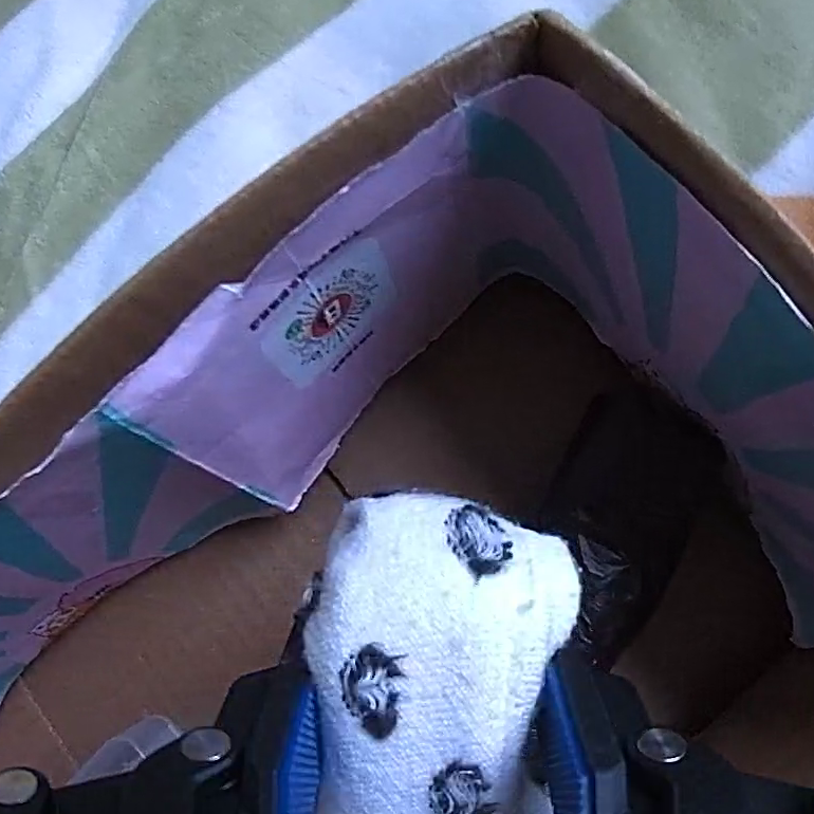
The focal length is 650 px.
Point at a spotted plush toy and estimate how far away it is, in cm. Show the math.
Position in the image: (435, 616)
Endpoints: (312, 675), (535, 702)
Span in the image = sqrt((535 - 312)**2 + (702 - 675)**2) = 225 px
Actual span ~ 3.4 cm
Distance = focal length * actual span / span in the image = 650 * 3.4 / 225 = 9.8 cm
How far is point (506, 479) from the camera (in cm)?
17.2
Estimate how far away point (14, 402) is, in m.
0.088
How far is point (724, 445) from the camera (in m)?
0.143
